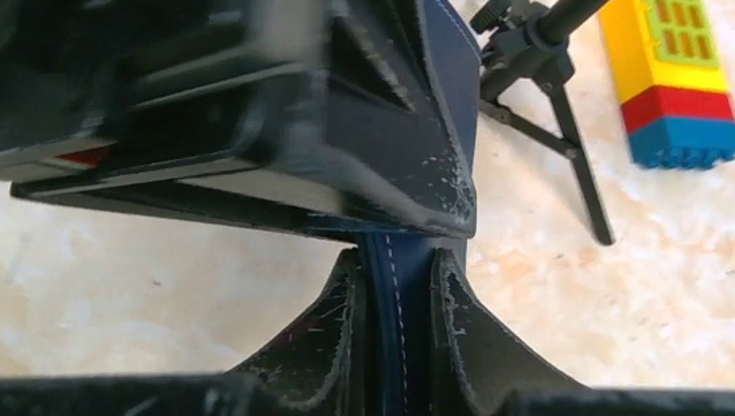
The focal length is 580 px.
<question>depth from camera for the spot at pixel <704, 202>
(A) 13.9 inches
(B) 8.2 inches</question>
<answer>(A)</answer>
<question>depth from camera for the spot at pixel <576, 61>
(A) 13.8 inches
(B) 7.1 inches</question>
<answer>(A)</answer>
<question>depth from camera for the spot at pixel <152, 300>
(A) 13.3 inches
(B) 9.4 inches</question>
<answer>(B)</answer>
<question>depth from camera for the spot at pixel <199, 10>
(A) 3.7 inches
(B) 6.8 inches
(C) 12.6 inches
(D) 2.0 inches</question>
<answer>(D)</answer>
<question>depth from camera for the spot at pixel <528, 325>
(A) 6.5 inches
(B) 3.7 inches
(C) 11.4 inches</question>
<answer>(C)</answer>
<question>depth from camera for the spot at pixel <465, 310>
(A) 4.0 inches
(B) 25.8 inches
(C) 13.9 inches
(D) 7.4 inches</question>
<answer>(A)</answer>
